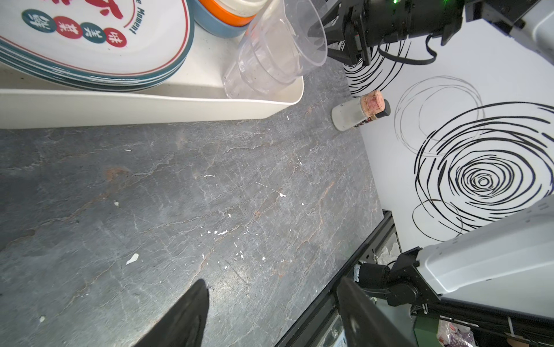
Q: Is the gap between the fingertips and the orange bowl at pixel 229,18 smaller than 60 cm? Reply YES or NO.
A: YES
